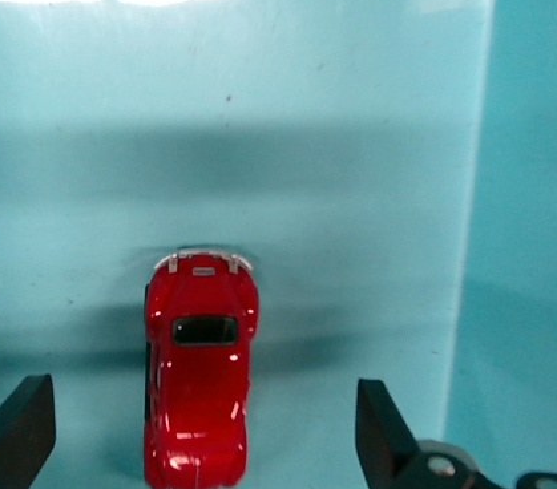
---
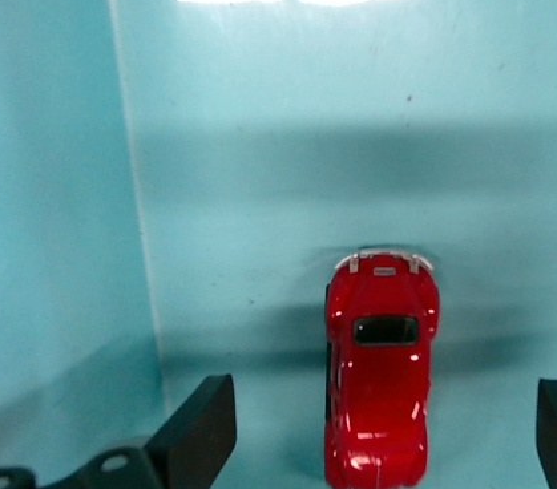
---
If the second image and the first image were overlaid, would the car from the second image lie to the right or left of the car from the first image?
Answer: right
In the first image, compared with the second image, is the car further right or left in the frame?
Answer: left
